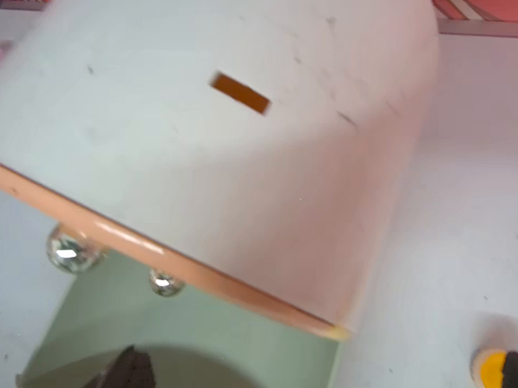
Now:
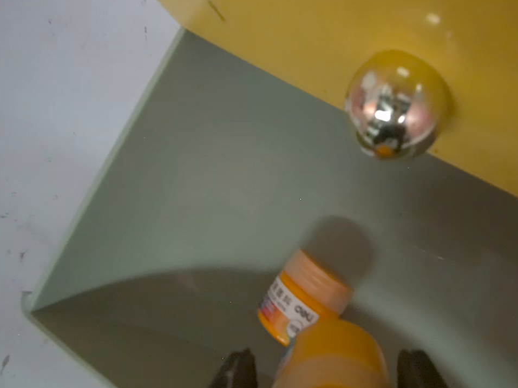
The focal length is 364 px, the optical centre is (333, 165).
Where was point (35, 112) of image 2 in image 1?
[16, 252]
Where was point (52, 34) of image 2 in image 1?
hidden
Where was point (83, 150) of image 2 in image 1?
[50, 277]
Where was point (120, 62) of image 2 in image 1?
hidden
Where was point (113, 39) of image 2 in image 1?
hidden
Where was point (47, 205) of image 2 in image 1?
[25, 318]
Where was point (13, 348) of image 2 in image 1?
out of view
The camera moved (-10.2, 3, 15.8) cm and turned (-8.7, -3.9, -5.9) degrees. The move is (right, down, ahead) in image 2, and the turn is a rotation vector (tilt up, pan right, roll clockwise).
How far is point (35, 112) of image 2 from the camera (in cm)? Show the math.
In image 1: (16, 252)
Lens distortion: small, but non-square pixels can throw off triangulation
Depth: about 28.2 cm
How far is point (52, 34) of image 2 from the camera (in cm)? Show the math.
In image 1: hidden, so can't triangulate
Depth: about 30.0 cm
